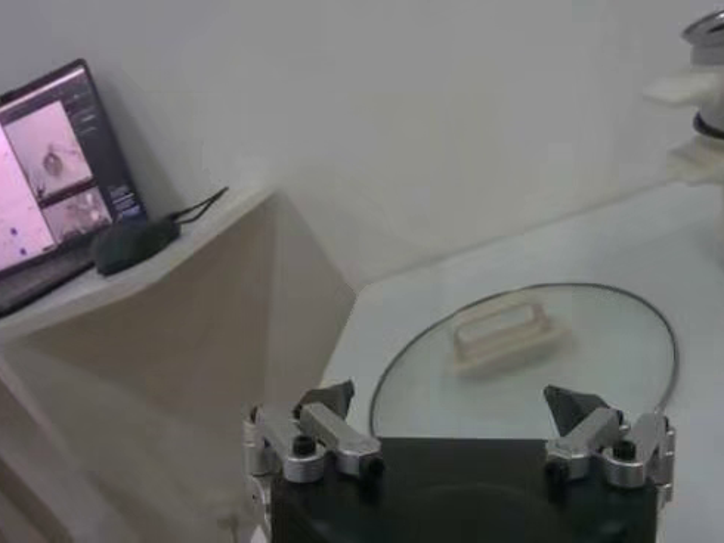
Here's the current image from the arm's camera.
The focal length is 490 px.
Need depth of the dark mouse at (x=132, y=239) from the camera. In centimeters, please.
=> ~48.6 cm
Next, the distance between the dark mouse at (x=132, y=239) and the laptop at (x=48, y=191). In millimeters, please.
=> ~362 mm
